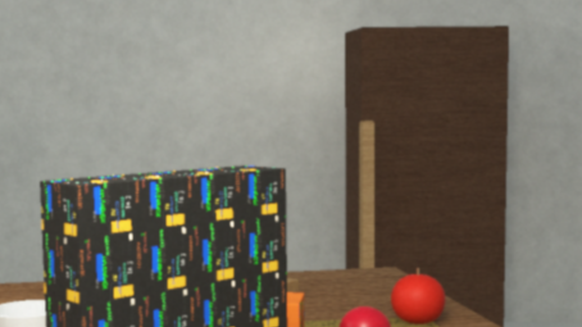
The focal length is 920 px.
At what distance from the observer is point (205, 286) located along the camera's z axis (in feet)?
2.455

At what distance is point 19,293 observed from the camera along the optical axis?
5.117 ft

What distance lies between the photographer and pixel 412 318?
1.307m

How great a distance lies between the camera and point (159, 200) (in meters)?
0.713

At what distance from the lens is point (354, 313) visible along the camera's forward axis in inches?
44.62

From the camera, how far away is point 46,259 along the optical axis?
0.702 meters

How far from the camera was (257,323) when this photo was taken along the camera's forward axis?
2.589 ft
